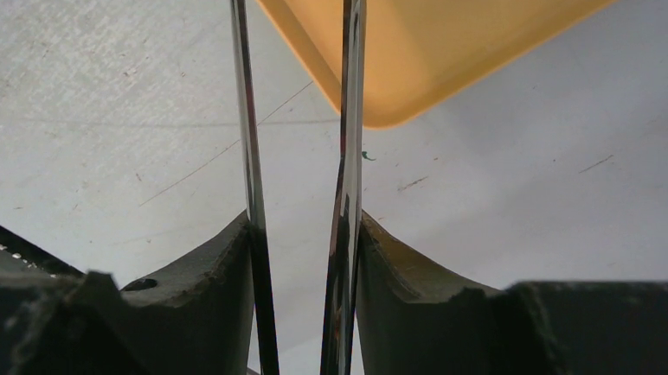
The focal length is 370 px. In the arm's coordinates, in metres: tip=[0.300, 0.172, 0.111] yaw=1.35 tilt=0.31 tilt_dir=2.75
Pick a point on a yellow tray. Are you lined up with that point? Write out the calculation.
Yellow tray: at (462, 12)
Spot straight below the gripper: (294, 105)
Error right in the image ≈ 0.095 m
Error up in the image ≈ 0.054 m
Image right, in the arm's axes = (cos(yaw), sin(yaw)) = (cos(1.35), sin(1.35)) = (0.219, 0.976)
Image up, in the arm's axes = (-sin(yaw), cos(yaw)) = (-0.976, 0.219)
Move = error right × image right + error up × image up = 0.095 × (0.219, 0.976) + 0.054 × (-0.976, 0.219) = (-0.032, 0.105) m
New position = tip + move = (0.300, 0.172) + (-0.032, 0.105) = (0.268, 0.277) m
Length of the move = √((-0.032)² + 0.105²) = 0.110 m
Lined up (within 0.02 m)? 0.110 ≥ 0.02, so no
